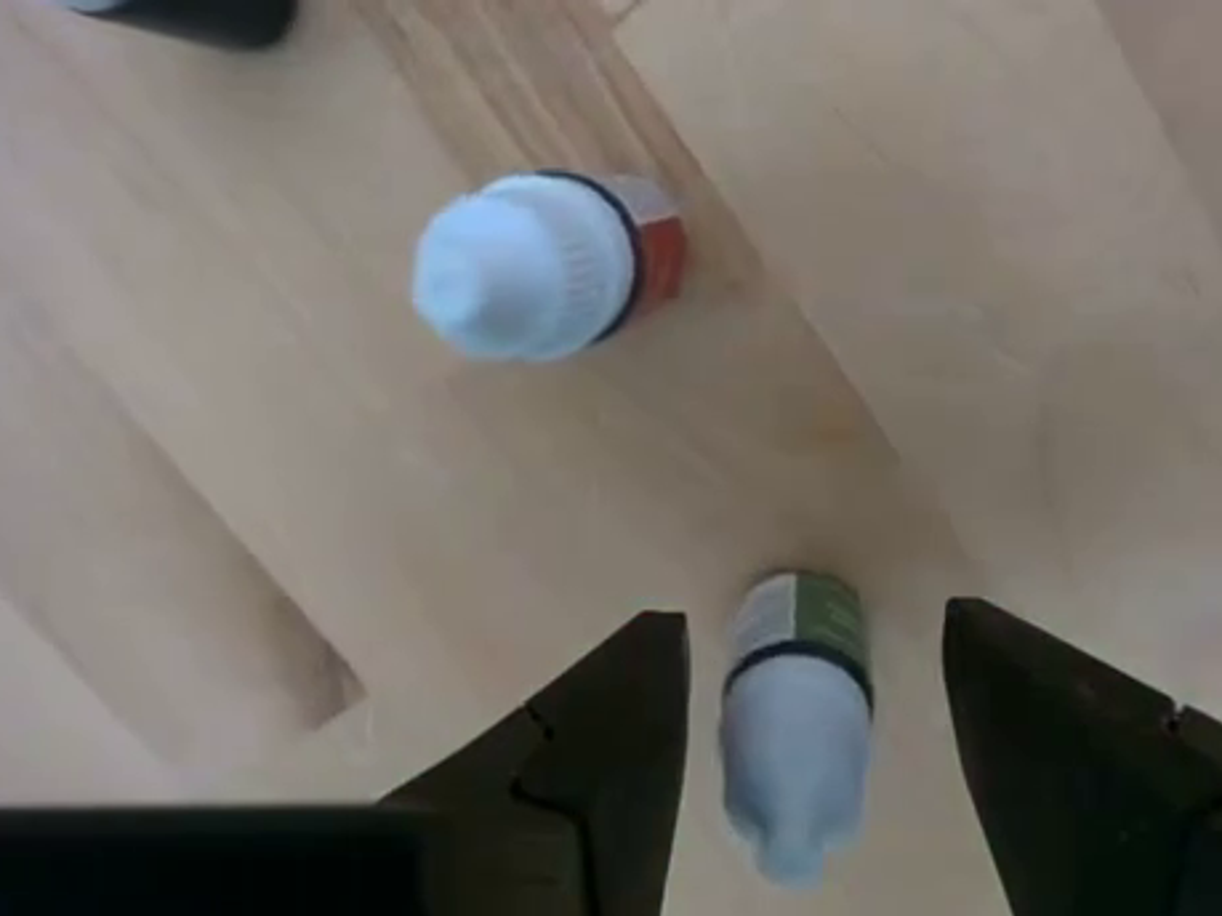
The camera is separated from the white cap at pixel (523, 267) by 3 in.
